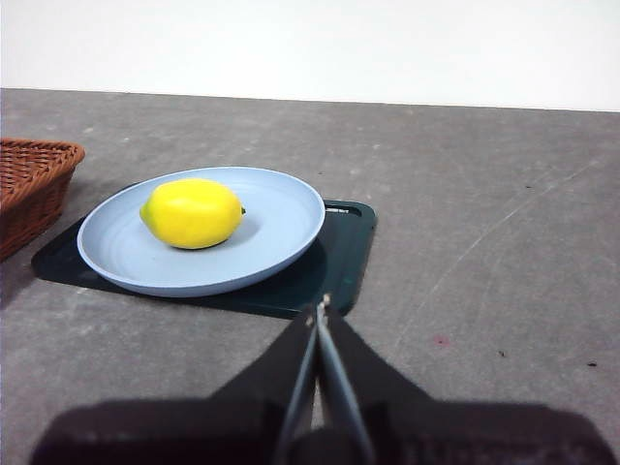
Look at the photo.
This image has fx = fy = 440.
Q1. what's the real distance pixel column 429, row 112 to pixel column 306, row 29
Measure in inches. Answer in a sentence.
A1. My estimate is 9.3 inches.

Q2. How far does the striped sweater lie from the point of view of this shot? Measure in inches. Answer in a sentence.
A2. The camera can't see the striped sweater from here.

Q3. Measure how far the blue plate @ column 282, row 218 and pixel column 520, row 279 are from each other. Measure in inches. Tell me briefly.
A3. Roughly 8.0 inches.

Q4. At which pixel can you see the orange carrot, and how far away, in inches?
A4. I can't find the orange carrot in this picture.

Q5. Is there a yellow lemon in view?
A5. yes

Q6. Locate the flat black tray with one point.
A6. column 339, row 263

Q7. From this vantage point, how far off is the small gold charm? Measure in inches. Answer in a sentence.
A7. I can't spot any small gold charm.

